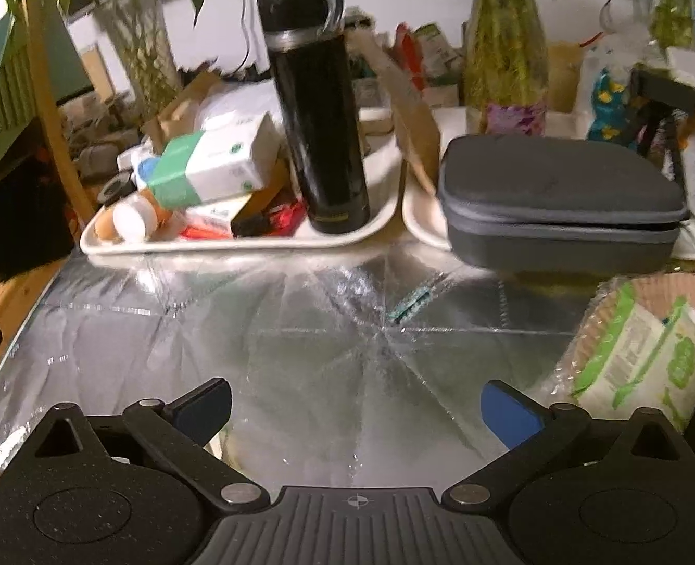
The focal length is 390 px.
Query: need distance point (85,115) to point (647,377)
In m, please. Format: JSON
Result: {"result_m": 1.413}
Query: distance from camera to point (85,115)? In m, please. Format: JSON
Result: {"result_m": 0.958}
Query: Say the depth of point (433,280). In m, please. Format: JSON
Result: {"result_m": 0.328}
Query: quick q: point (234,225) under 0.2 meters from the cam? Format: JSON
Result: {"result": false}
